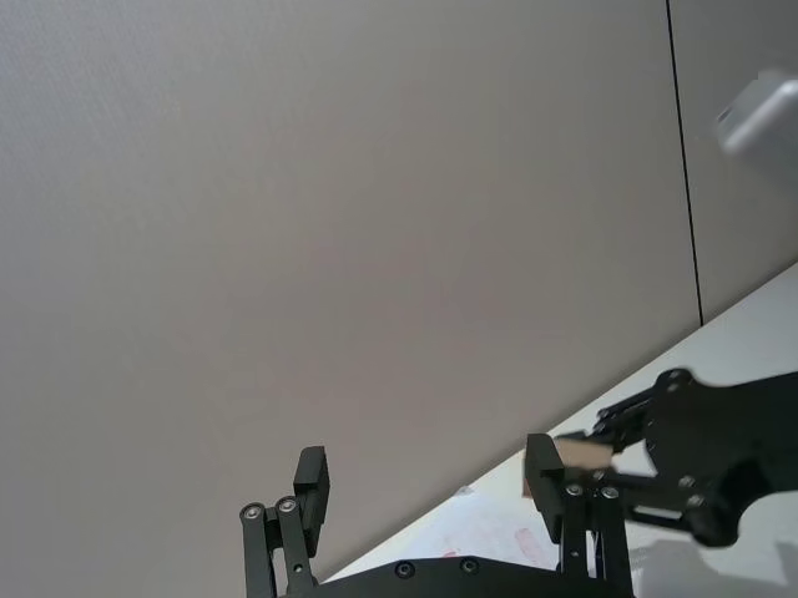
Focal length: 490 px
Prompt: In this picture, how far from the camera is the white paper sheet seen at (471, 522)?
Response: 14.2 inches

